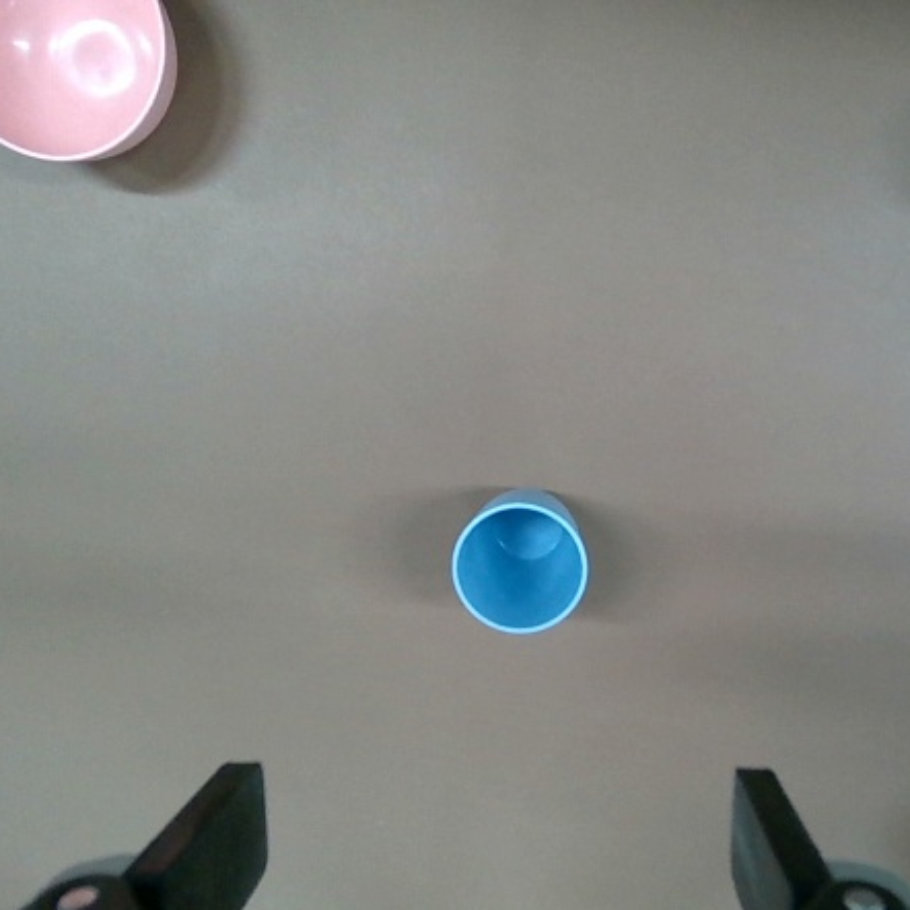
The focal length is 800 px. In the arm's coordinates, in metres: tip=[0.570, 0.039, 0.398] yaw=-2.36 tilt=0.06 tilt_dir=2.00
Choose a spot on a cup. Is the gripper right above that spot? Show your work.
Cup: at (519, 556)
Spot straight below the gripper: (546, 504)
Error right in the picture ≈ -0.022 m
Error up in the picture ≈ -0.052 m
Picture right, in the arm's axes = (cos(yaw), sin(yaw)) = (cos(-2.36), sin(-2.36)) = (-0.710, -0.704)
Picture up, in the arm's axes = (-sin(yaw), cos(yaw)) = (0.704, -0.710)
Move = error right × picture right + error up × picture up = -0.022 × (-0.710, -0.704) + (-0.052) × (0.704, -0.710) = (-0.021, 0.052) m
Goal = tip + move = (0.570, 0.039) + (-0.021, 0.052) = (0.549, 0.091) m
Length of the move = √((-0.021)² + 0.052²) = 0.056 m
Lined up (within 0.02 m)? 0.056 ≥ 0.02, so no
